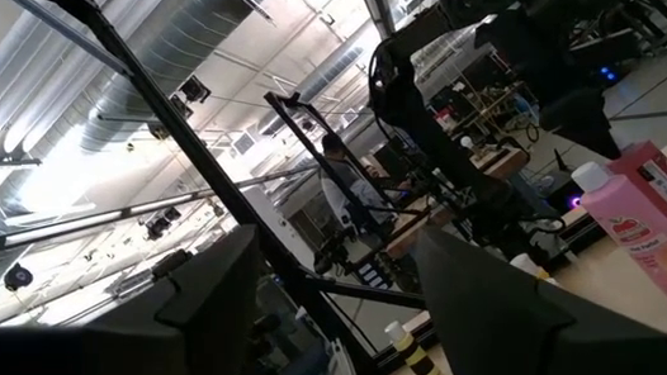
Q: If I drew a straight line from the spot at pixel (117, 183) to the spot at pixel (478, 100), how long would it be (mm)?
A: It's about 4022 millimeters.
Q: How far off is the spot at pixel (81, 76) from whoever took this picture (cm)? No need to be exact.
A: Roughly 235 centimeters.
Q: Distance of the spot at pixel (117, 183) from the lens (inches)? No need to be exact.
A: It's 157 inches away.
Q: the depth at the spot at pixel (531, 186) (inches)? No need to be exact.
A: About 87 inches.
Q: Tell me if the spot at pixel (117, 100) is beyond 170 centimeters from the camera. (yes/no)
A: yes
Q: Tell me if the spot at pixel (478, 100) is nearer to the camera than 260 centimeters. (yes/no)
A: no
